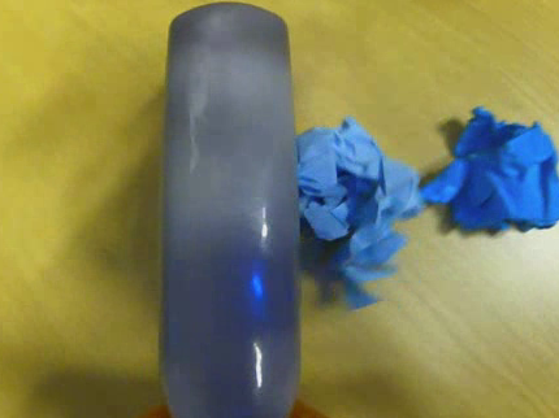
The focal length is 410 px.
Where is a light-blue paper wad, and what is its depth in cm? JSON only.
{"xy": [350, 201], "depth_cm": 12.5}
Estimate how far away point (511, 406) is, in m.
0.123
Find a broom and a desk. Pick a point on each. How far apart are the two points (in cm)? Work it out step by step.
Broom: at (229, 234), depth ≈ 10.7 cm
Desk: at (11, 168), depth ≈ 17.8 cm
Difference in the image plane ≈ 10.9 cm
Depth difference = 17.8 - 10.7 = 7.1 cm
Distance = √(difference in the image plane² + depth difference²) = √(10.9² + 7.1²) = 13.0 cm
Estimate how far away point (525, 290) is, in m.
0.130
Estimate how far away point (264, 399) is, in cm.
10.0
